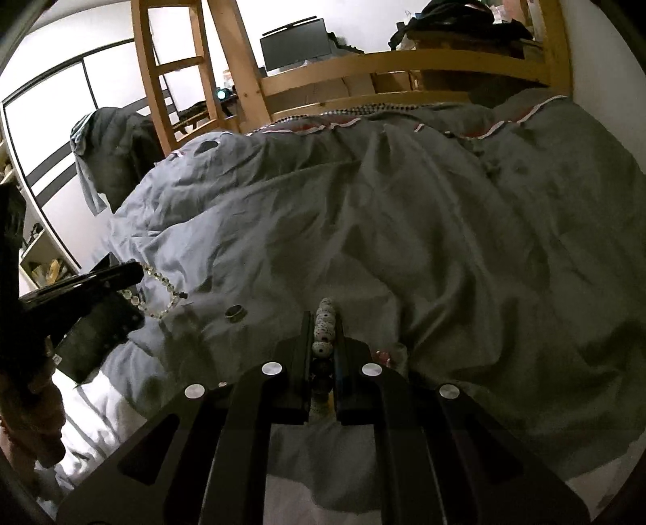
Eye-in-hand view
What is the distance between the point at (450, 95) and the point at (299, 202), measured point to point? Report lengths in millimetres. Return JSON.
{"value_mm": 659}
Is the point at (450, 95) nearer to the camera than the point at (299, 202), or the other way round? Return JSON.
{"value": "point at (299, 202)"}
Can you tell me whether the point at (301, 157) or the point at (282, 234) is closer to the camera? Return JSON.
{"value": "point at (282, 234)"}
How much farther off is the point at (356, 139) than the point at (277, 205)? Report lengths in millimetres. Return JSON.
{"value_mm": 72}
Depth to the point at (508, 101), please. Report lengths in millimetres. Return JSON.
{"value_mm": 336}
